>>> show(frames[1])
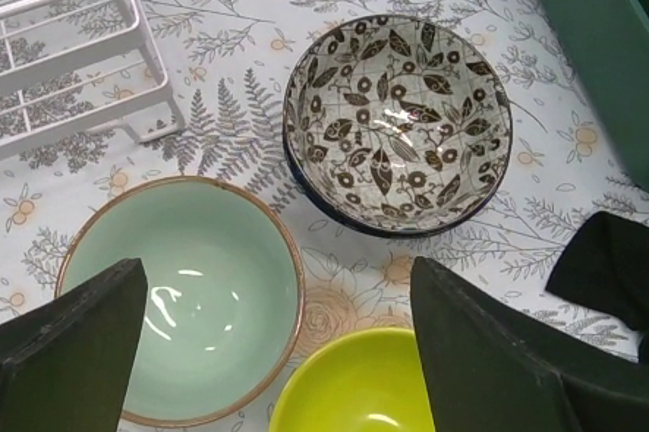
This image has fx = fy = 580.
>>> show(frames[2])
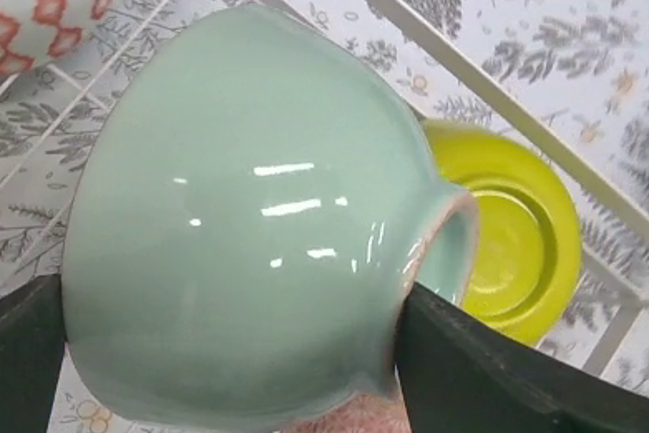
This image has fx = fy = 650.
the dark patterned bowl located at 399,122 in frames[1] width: 11.7 centimeters.
